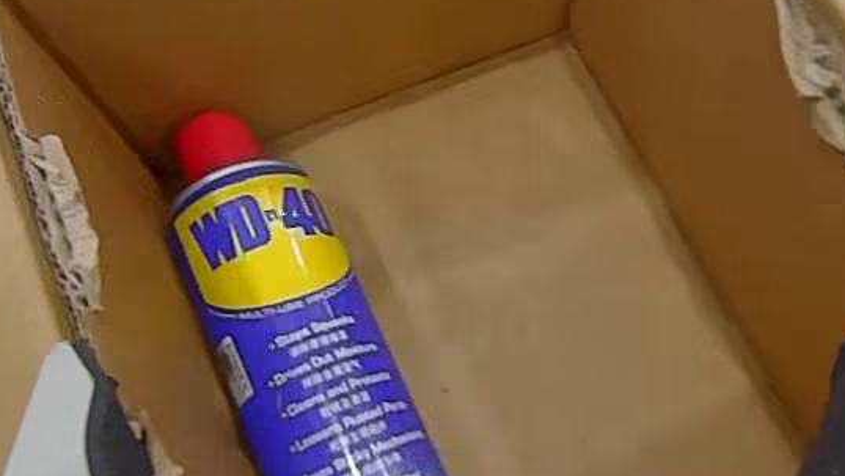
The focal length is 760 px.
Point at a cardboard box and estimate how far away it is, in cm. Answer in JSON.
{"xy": [635, 51], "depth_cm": 33.4}
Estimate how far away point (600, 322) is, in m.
0.351
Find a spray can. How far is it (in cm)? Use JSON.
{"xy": [341, 448], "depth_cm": 26.8}
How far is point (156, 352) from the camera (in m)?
0.228
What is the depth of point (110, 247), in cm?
23.1
